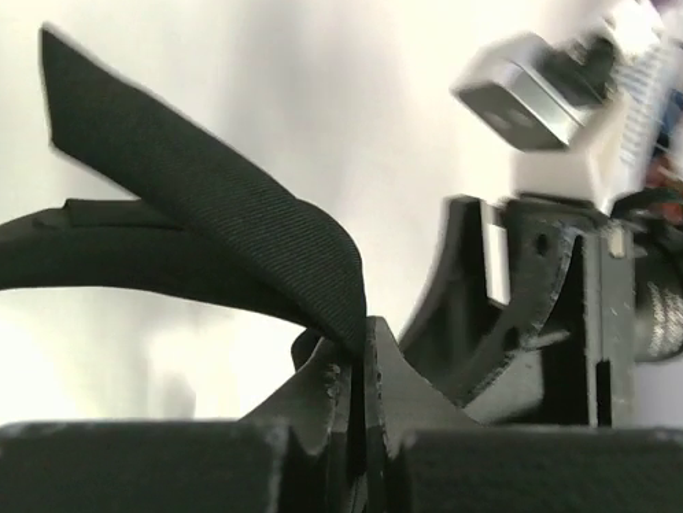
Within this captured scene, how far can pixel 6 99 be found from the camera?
0.243 meters

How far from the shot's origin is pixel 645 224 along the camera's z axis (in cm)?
21.2

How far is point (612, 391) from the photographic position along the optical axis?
0.182 metres

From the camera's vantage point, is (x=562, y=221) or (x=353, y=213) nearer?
(x=562, y=221)

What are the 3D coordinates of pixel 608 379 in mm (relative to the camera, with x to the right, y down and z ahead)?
(94, 43, 182)

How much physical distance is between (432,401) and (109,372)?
24.1cm

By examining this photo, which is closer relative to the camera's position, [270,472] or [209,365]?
[270,472]

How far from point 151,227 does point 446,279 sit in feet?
0.446

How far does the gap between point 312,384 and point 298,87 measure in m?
0.284

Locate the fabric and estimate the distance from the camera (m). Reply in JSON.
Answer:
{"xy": [196, 195], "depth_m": 0.107}

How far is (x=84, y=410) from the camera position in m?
0.276

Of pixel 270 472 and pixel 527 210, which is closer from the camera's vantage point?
pixel 270 472

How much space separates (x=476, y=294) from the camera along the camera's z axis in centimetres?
22.8

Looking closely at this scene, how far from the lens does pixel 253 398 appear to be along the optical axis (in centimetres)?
34.5

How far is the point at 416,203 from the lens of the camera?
43.3 cm

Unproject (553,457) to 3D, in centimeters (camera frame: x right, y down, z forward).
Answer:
(1.3, 1.2, 3.2)

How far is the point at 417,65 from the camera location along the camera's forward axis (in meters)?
0.419
